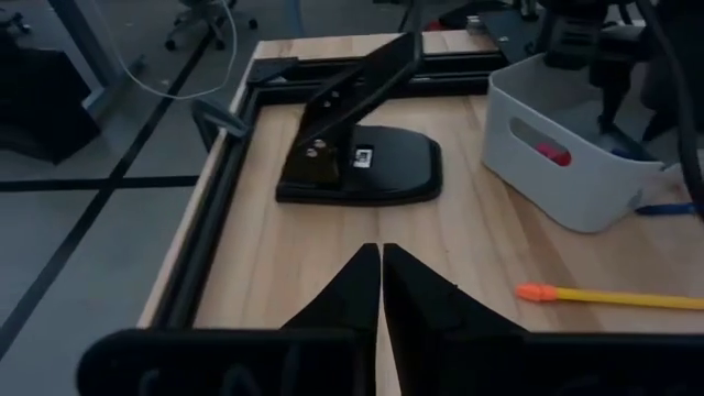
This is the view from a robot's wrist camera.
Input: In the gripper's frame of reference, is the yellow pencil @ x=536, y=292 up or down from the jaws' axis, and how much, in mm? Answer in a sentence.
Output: In the tool frame, the vertical correction needed to align with the yellow pencil @ x=536, y=292 is 85mm down.
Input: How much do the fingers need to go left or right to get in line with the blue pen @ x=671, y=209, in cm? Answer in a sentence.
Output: The lateral offset of the blue pen @ x=671, y=209 from the gripper fingertips is 24.8cm right.
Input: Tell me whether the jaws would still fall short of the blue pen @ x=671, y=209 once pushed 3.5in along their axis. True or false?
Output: True.
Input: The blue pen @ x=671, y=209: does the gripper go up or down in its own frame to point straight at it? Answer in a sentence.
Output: In the end effector's frame, the vertical direction toward the blue pen @ x=671, y=209 is down.
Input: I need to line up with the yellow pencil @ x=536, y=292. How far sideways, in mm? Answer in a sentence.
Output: The left-right offset of the yellow pencil @ x=536, y=292 with respect to the end effector is 113mm right.
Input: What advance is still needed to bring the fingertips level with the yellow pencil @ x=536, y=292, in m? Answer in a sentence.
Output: The gripper's remaining advance to be level with the yellow pencil @ x=536, y=292 is 0.109m.
